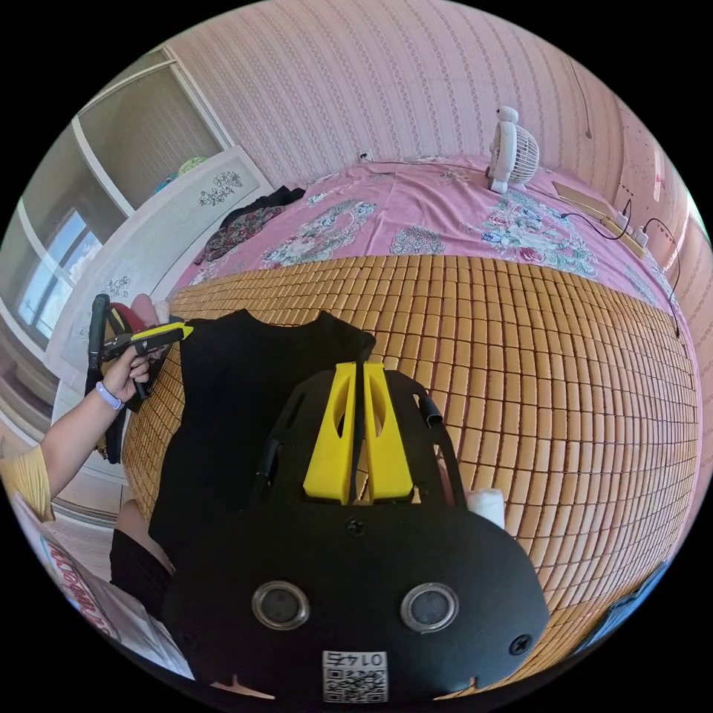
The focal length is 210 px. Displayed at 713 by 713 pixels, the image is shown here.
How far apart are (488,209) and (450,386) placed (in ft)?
1.780

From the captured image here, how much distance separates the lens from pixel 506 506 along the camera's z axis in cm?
17.1

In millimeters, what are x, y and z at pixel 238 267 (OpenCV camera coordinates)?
(-449, -360, 659)

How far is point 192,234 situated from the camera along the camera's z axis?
904 millimetres

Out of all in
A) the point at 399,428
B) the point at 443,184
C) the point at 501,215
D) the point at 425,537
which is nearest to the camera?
the point at 425,537

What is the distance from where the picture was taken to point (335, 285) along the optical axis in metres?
0.417

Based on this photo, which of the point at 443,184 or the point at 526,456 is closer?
the point at 526,456

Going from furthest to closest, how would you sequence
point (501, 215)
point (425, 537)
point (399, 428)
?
1. point (501, 215)
2. point (399, 428)
3. point (425, 537)

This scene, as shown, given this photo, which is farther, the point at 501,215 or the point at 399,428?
the point at 501,215

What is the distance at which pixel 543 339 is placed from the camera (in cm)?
23.9

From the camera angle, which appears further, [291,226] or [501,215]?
[291,226]

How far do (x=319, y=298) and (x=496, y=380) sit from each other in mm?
351

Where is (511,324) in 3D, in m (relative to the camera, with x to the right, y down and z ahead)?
(0.236, -0.061, 0.267)

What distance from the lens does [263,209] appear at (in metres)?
0.832

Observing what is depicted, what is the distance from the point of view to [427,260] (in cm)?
37.7

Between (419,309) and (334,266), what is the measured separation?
0.243m

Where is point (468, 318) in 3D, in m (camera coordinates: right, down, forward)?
(0.171, -0.069, 0.293)

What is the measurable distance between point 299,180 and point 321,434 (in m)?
1.820

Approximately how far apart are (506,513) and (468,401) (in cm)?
15.0

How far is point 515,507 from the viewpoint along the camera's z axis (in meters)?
0.165

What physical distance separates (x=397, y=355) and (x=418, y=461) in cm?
24.4

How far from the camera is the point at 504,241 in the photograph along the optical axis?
349mm

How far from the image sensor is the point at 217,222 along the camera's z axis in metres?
1.008
